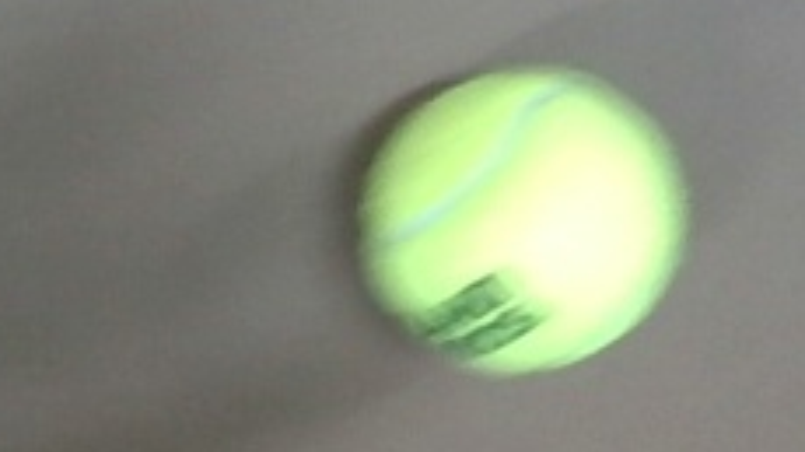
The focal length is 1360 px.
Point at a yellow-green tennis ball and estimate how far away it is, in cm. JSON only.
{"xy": [523, 218], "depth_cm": 28.3}
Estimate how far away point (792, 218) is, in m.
0.352
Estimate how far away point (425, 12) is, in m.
0.326
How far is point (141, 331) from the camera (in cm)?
34.4
